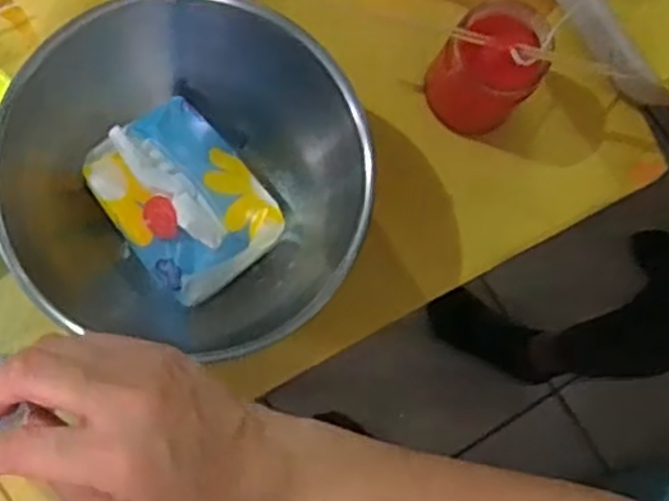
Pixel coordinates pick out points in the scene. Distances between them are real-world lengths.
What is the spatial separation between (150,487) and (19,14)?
0.419 metres

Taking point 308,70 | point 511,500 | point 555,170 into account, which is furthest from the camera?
point 555,170

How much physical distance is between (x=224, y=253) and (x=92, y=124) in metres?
0.137

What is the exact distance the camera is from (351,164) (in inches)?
19.81

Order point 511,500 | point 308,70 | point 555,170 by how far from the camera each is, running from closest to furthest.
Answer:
point 511,500, point 308,70, point 555,170

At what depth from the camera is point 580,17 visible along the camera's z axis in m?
0.601

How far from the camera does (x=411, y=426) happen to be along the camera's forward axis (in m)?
1.347

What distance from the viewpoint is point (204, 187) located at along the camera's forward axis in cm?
50.6

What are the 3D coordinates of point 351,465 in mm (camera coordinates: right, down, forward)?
(6, 93, 337)

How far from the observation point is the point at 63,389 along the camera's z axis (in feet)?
0.958

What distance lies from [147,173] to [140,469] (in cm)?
26.8

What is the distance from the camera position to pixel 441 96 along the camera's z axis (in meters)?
0.588

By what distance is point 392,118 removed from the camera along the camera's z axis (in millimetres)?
597

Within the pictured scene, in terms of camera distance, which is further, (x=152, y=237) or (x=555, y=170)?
(x=555, y=170)

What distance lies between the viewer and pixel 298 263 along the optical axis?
54.3 cm

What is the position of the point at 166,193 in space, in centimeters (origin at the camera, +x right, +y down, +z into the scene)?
(-11.3, -3.8, 51.7)

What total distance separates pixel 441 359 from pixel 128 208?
873 millimetres

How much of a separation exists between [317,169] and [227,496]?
277mm

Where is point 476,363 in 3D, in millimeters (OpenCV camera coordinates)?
(222, 183, 1286)

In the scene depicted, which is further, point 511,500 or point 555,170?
point 555,170

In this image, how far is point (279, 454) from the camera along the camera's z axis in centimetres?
33.3

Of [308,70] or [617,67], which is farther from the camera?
[617,67]
